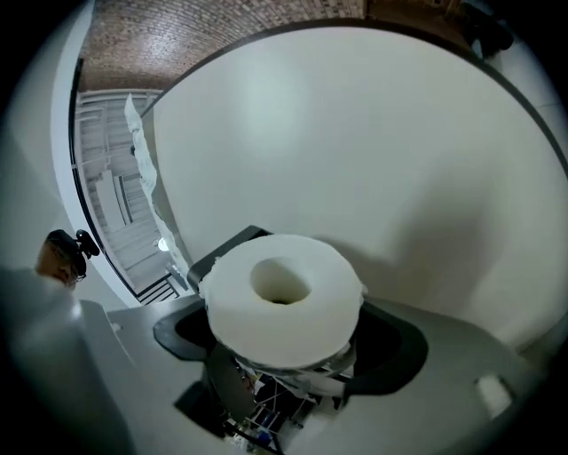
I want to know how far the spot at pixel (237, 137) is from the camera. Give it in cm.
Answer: approximately 12.0 cm
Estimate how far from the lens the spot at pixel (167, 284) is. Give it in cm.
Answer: approximately 251.1 cm
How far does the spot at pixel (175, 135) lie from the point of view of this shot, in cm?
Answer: approximately 17.2 cm
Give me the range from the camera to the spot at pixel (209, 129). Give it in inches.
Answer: approximately 5.2 in
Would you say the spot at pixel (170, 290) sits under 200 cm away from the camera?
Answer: no
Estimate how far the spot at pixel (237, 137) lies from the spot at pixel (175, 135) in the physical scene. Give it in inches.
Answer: approximately 6.8 in
